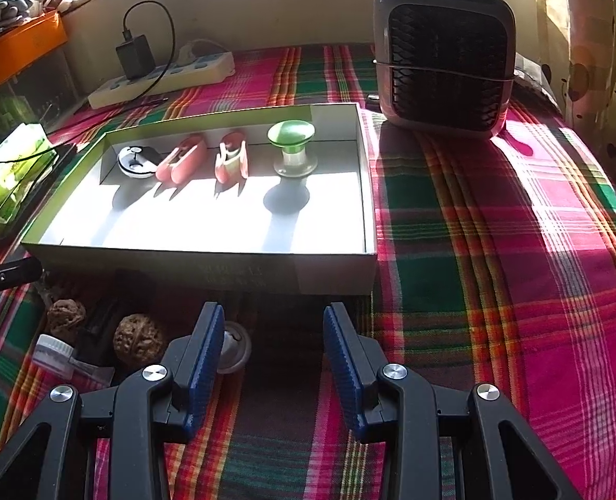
Please report how much more distance separates the camera from the surface at (81, 82) than from the surface at (265, 459). Tell me briefly.
Answer:
The gap is 36.7 cm.
Please report how much more distance separates the camera from the surface at (218, 36) than from the surface at (268, 495). Tell me briefly.
Answer:
The gap is 34.4 cm.
Please report how much more distance separates the camera from the surface at (328, 10) than from the surface at (82, 402). Tell me briefly.
Answer:
The gap is 35.5 cm.
